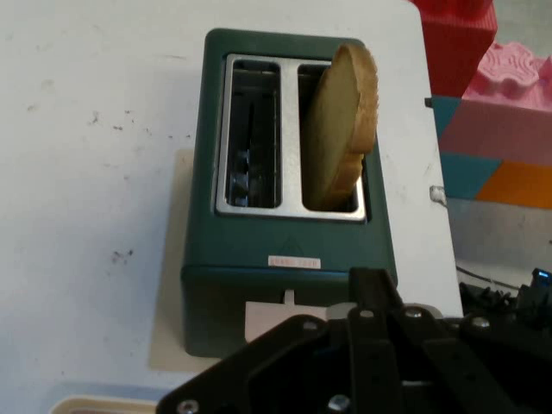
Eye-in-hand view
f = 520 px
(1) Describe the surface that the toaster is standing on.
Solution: A white tabletop with dark specks
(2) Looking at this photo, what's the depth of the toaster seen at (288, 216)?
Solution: 12 inches
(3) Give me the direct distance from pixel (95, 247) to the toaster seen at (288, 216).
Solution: 9 inches
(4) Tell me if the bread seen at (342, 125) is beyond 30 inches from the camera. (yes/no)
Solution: no
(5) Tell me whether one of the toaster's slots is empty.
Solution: Yes, the left one.
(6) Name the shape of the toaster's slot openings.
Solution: Long rectangles
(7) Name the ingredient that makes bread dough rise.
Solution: Yeast
